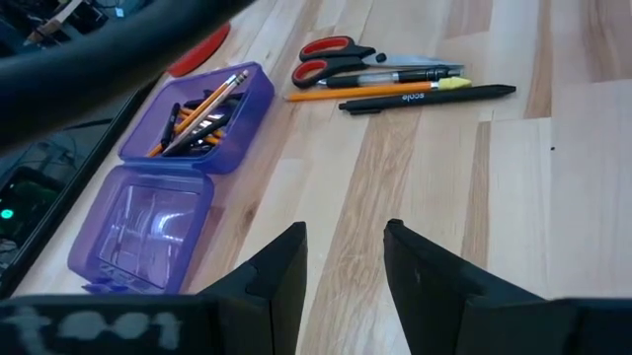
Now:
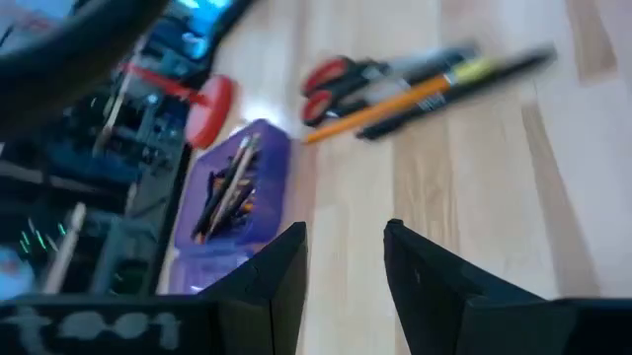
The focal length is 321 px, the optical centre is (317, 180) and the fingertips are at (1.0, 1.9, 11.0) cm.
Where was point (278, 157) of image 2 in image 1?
[261, 103]
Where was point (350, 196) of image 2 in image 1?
[317, 155]
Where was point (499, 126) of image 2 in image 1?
[457, 132]
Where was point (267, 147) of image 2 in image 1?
[253, 91]
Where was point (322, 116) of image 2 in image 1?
[313, 82]
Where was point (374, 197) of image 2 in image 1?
[340, 160]
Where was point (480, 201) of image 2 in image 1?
[426, 182]
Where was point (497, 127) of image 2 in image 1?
[455, 132]
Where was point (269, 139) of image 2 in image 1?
[257, 84]
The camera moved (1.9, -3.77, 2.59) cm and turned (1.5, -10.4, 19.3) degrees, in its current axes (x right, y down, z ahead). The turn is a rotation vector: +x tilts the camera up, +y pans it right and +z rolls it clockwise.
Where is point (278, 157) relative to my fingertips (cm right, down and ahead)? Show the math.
Match in image 1: (261, 103)
Lens distortion: small
Without the rotation = (261, 103) rotated by (-1.5, 10.4, -19.3) degrees = (299, 126)
Parallax in y = 126 - 157 = -31 px
Pixels from centre = 126 - 180 = -54 px
Depth = (focal length · move down - pixels from centre · move ahead) / parallax = (321 · (-3.77) - (-54) · 2.59) / (-31) = (-1210.17 - (-139.86)) / (-31) = -1070.31 / (-31) = 34.5 cm
Right of the camera = (x - centre x) · depth / focal length = (278 - 317) · 34.5 / 321 = -4.2 cm
Down from the camera = (y - centre y) · depth / focal length = (157 - 180) · 34.5 / 321 = -2.5 cm
From the fingertips = (right, down, depth) - fingertips = (-4.2, -2.5, 34.5) - (1.0, 1.9, 11.0) = (-5.2, -4.4, 23.5) cm
Would the fingertips close on that exact spot? no
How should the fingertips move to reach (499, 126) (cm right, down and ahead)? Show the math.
Match in image 1: (457, 132)
Lens distortion: small
Without the rotation = (457, 132) rotated by (-1.5, 10.4, -19.3) degrees = (505, 78)
Parallax in y = 78 - 126 = -48 px
Pixels from centre = 78 - 180 = -102 px
Depth = (focal length · move down - pixels from centre · move ahead) / parallax = (321 · (-3.77) - (-102) · 2.59) / (-48) = (-1210.17 - (-264.18)) / (-48) = -945.99 / (-48) = 19.7 cm
Right of the camera = (x - centre x) · depth / focal length = (499 - 317) · 19.7 / 321 = 11.2 cm
Down from the camera = (y - centre y) · depth / focal length = (126 - 180) · 19.7 / 321 = -3.3 cm
From the fingertips = (right, down, depth) - fingertips = (11.2, -3.3, 19.7) - (1.0, 1.9, 11.0) = (10.2, -5.2, 8.7) cm
Would the fingertips close on that exact spot? no
